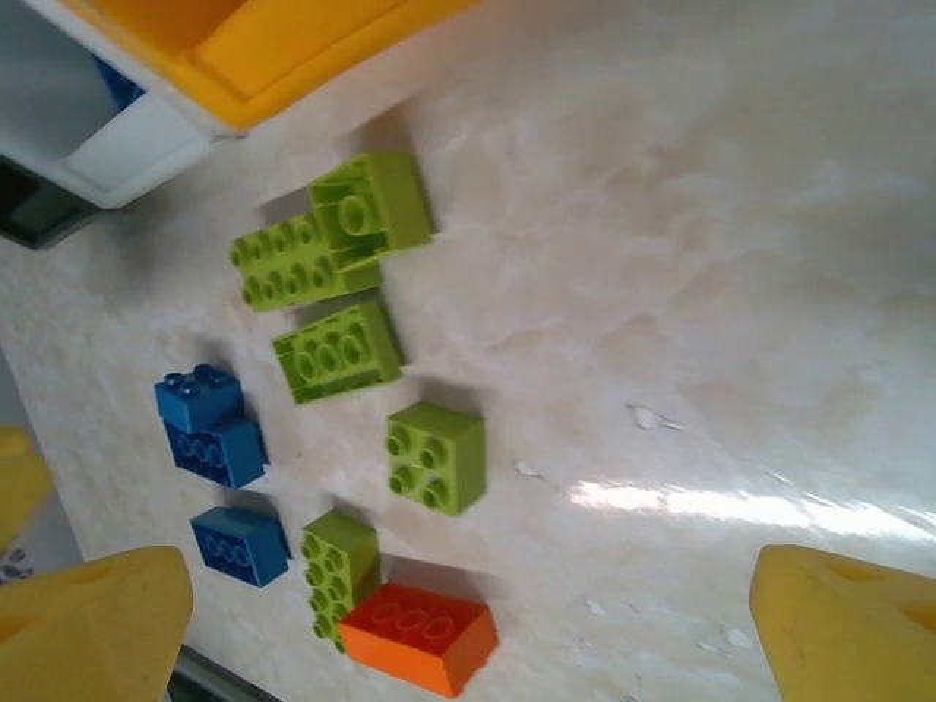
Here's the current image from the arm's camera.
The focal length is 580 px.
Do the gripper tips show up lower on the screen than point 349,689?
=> no
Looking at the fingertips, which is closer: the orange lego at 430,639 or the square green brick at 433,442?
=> square green brick
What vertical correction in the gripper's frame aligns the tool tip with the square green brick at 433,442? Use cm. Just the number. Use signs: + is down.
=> 4.1
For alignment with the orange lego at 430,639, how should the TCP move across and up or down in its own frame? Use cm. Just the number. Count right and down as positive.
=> (-1.5, 12.8)
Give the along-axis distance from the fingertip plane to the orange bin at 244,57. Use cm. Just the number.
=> 12.1
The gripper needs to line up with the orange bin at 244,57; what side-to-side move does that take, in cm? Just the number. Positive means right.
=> -6.6
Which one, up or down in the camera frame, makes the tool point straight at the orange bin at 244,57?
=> up
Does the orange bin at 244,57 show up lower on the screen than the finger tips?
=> no
